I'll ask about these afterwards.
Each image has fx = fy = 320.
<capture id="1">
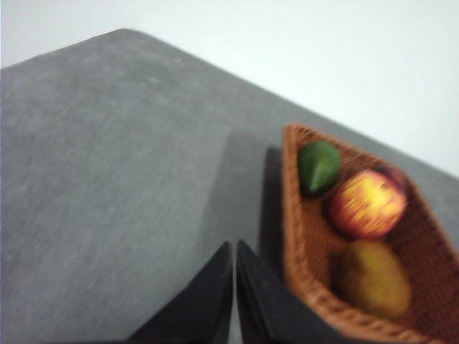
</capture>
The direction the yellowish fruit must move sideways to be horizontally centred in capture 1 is left.
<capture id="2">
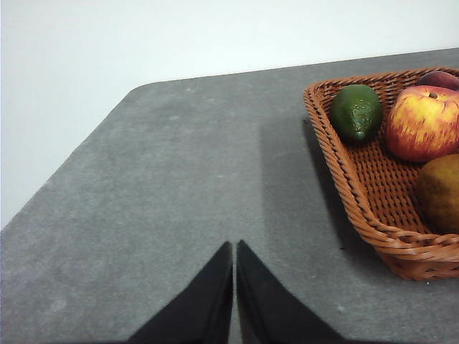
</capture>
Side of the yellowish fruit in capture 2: right.
